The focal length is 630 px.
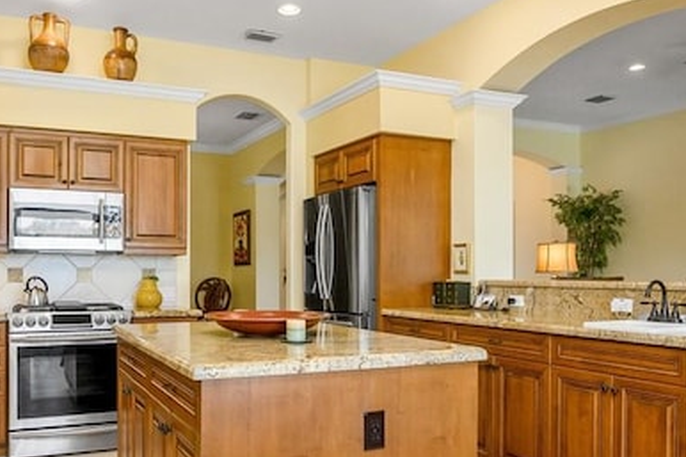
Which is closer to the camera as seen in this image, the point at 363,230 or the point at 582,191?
the point at 363,230

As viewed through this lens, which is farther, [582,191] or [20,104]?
[582,191]

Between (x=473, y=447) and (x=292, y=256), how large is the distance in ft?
11.5

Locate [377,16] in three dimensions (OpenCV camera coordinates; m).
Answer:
(0.24, -1.53, 4.76)

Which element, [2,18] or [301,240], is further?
[301,240]

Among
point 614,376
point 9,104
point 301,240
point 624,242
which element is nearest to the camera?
point 614,376

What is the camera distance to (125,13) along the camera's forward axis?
4500 mm

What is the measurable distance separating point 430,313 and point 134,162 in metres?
2.42

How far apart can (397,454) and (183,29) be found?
12.7ft

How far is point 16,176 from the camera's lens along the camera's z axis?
4198mm

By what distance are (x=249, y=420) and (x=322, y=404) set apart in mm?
239

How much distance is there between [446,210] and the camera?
493 cm

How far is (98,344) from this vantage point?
398cm

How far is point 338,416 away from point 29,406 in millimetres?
2765

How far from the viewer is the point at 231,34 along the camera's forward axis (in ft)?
16.3

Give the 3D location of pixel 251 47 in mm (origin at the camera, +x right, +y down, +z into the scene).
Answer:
(-768, -1489, 5258)

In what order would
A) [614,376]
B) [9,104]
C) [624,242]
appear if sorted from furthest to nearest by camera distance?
[624,242]
[9,104]
[614,376]

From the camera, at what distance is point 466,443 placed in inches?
84.2

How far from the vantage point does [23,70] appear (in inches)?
168

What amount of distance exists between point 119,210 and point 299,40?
198 centimetres

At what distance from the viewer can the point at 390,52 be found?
5.50 meters

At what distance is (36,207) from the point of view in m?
4.21

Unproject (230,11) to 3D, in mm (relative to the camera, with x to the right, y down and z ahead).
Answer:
(-816, -1541, 4547)
